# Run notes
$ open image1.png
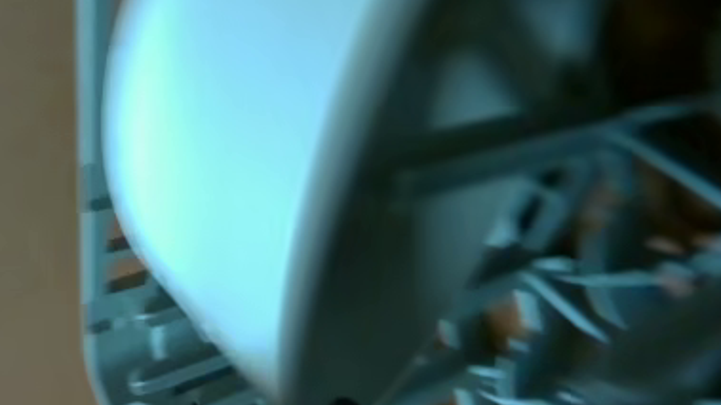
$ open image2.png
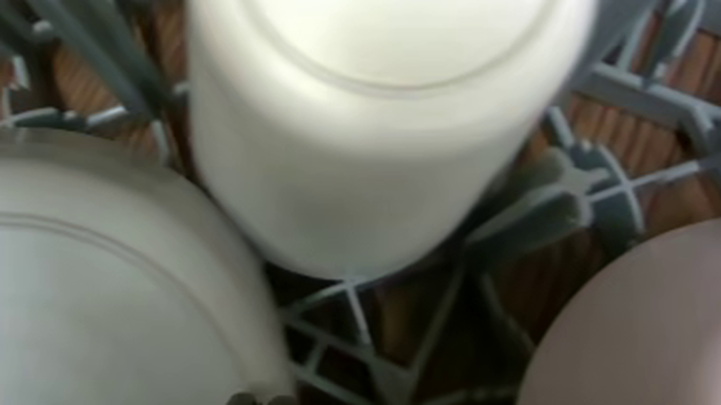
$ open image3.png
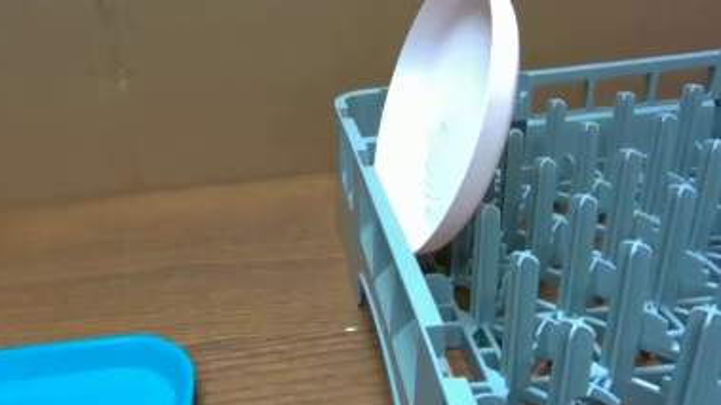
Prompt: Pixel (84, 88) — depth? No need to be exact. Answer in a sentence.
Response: In this image, the depth of pixel (84, 88) is roughly 22 in.

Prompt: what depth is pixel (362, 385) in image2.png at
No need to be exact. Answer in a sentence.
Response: From the lens, pixel (362, 385) in image2.png is about 7 in away.

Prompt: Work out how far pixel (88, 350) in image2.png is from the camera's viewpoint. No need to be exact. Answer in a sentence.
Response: Seen from the camera, pixel (88, 350) in image2.png lies at a depth of 3 in.

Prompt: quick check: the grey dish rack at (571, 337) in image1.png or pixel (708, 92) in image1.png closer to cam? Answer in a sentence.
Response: Between the grey dish rack at (571, 337) in image1.png and pixel (708, 92) in image1.png, the lens is nearest to pixel (708, 92) in image1.png.

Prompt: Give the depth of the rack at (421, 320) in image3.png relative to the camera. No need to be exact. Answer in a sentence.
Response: The rack at (421, 320) in image3.png lies at roughly 10 in from the camera.

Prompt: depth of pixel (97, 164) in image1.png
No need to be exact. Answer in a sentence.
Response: The camera is separated from pixel (97, 164) in image1.png by 11 in.

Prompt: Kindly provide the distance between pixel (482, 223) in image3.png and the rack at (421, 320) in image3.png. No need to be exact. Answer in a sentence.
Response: The real-world distance between pixel (482, 223) in image3.png and the rack at (421, 320) in image3.png is approximately 4 in.

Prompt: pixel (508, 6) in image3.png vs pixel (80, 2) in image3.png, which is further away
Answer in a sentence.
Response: Looking at pixel (508, 6) in image3.png and pixel (80, 2) in image3.png, the one further back is pixel (80, 2) in image3.png.

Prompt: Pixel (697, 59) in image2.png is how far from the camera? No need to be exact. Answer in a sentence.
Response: The z-distance from the camera to pixel (697, 59) in image2.png is 8 in.

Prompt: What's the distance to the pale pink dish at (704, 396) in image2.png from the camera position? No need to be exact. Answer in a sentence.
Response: The z-distance from the camera to the pale pink dish at (704, 396) in image2.png is 4 in.

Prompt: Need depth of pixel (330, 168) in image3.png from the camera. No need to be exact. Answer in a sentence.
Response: Seen from the camera, pixel (330, 168) in image3.png lies at a depth of 25 in.

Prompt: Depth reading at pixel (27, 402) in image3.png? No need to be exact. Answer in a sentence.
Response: From the lens, pixel (27, 402) in image3.png is about 14 in away.

